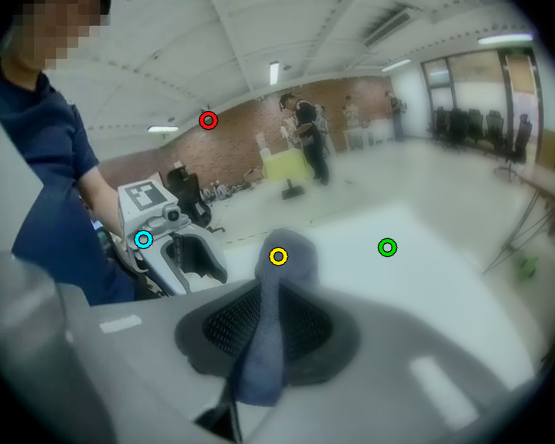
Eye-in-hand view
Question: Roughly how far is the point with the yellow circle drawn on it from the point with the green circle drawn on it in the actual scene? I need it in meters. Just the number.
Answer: 0.261

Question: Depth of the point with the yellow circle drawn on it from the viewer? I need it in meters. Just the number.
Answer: 0.116

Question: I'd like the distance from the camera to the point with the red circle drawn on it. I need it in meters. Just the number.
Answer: 3.608

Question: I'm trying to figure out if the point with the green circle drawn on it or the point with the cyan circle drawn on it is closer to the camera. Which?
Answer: point with the cyan circle drawn on it

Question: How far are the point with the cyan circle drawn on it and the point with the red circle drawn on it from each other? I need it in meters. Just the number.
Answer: 5.239

